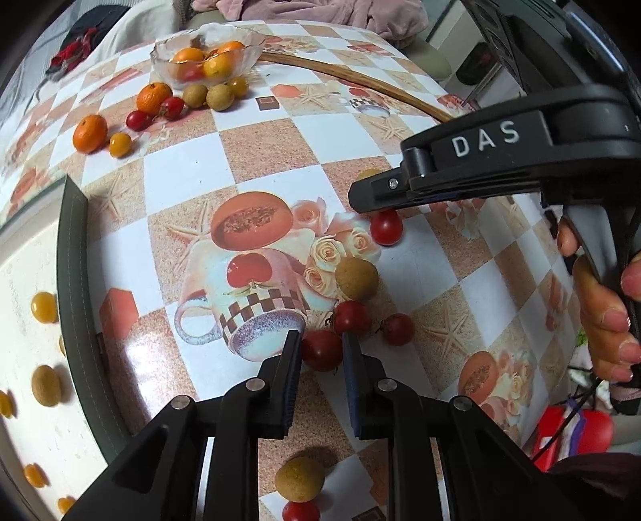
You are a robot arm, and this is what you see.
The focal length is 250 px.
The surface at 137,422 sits 0.092 m from the camera.
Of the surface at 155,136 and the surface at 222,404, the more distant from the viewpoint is the surface at 155,136.
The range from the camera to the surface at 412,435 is 0.054 m.
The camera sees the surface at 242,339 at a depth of 0.126 m.
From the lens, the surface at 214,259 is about 0.135 m away.
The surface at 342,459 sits 0.116 m from the camera.
